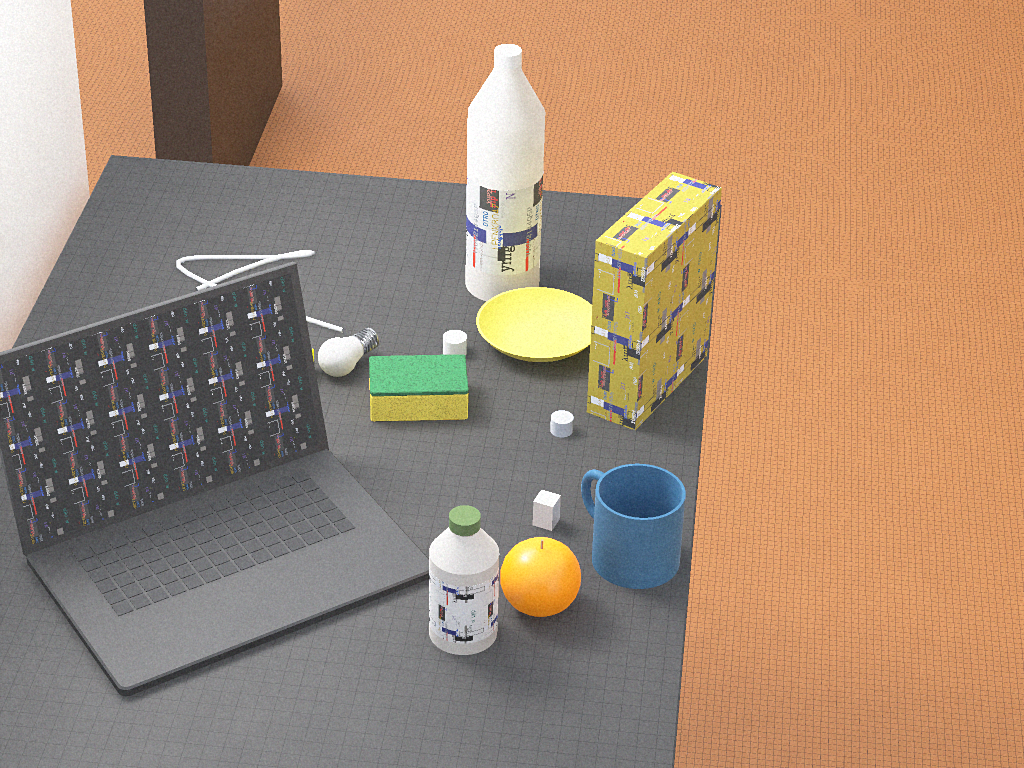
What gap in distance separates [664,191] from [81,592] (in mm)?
755

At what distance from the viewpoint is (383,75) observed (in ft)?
16.284

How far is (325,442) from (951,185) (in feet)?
8.147

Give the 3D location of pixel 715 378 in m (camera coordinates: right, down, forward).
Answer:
(0.361, -0.010, 4.086)

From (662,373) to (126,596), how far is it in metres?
0.647

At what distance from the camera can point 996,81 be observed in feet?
16.423

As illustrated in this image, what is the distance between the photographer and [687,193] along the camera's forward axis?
2.494m

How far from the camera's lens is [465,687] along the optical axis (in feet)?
7.177

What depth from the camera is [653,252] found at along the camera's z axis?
2.399m

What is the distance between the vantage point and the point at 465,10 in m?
5.221

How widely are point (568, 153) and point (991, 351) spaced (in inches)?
39.90

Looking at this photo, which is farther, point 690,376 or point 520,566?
point 690,376

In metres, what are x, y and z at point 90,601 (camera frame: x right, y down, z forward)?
(-0.413, 0.213, 2.256)

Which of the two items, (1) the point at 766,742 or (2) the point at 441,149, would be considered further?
(2) the point at 441,149

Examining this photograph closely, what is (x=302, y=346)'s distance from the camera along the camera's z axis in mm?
2414

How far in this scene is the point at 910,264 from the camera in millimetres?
4403

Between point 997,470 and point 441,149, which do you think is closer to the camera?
point 997,470
